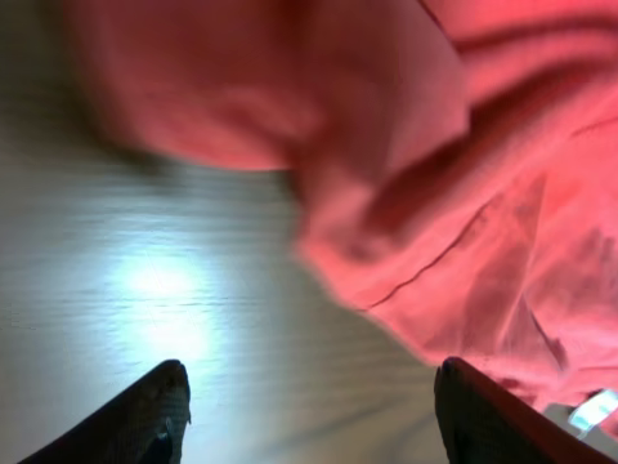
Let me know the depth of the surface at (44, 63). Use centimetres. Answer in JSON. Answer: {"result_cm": 10.3}
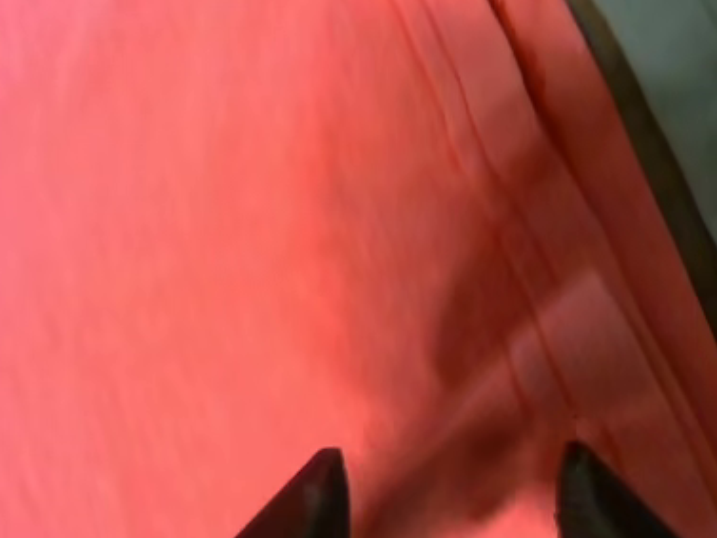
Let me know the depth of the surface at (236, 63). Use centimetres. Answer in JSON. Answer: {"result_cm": 16.1}
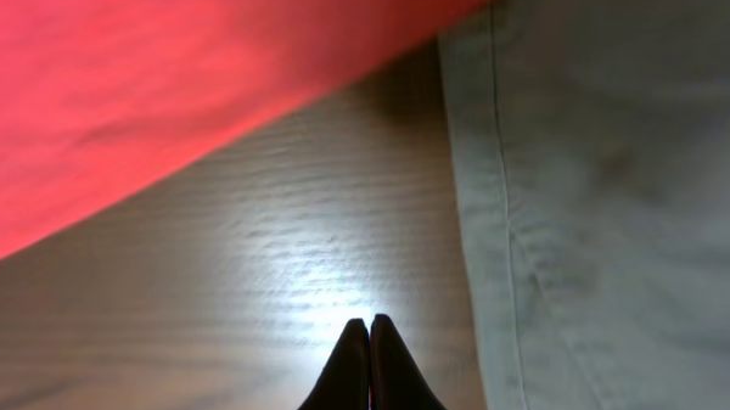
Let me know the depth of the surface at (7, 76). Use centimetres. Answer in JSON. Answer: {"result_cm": 15.3}
